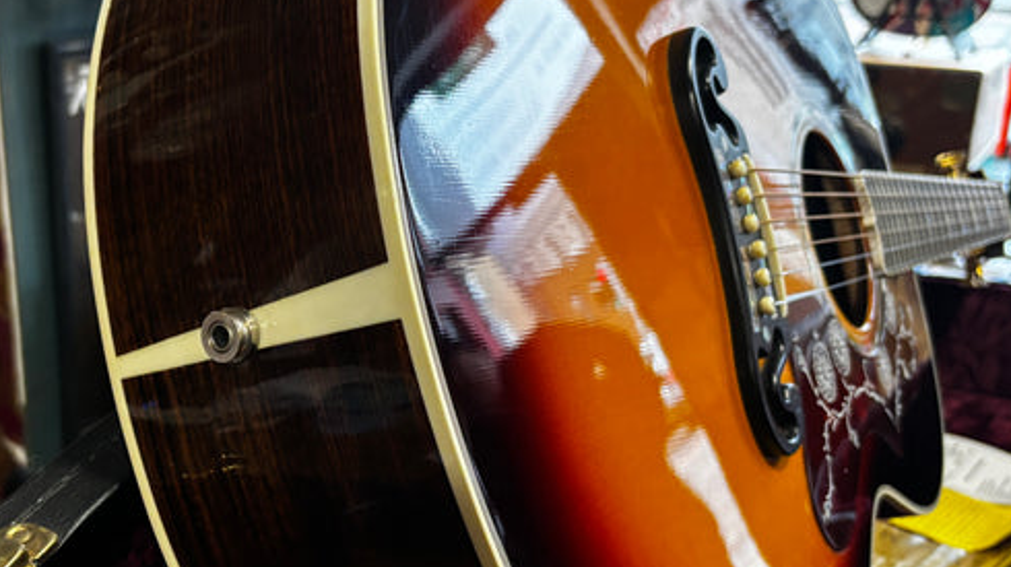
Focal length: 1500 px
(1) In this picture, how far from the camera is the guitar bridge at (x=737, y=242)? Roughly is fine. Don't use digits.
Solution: Seventy centimetres
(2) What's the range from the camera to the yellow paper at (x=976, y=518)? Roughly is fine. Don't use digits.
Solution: One hundred six centimetres
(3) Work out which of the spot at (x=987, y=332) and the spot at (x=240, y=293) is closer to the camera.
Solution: The spot at (x=240, y=293)
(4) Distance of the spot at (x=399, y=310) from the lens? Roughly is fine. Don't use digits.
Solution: Fifty-five centimetres
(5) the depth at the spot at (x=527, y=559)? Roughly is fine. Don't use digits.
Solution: Fifty-seven centimetres
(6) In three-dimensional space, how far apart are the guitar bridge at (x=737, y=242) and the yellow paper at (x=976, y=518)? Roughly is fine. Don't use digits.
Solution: Forty-eight centimetres
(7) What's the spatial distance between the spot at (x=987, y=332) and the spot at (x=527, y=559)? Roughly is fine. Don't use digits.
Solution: Seventy-six centimetres
